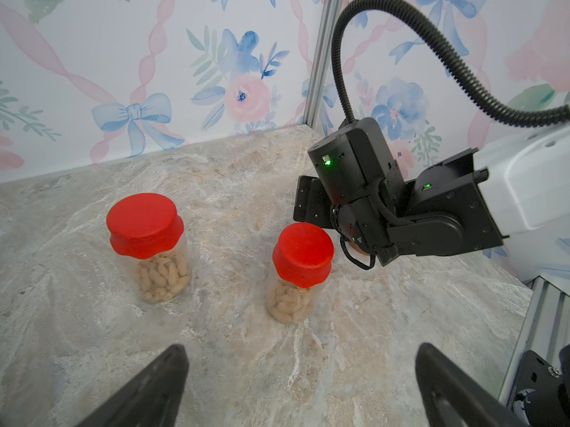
The z-distance from the camera to the spot at pixel x=128, y=386 is 0.071 metres.
Relative to the camera, the spot at pixel x=273, y=62 sits at a depth of 0.640 metres.
Seen from the camera, of the spot at pixel x=249, y=118 and the spot at pixel x=423, y=340 the further one is the spot at pixel x=249, y=118.
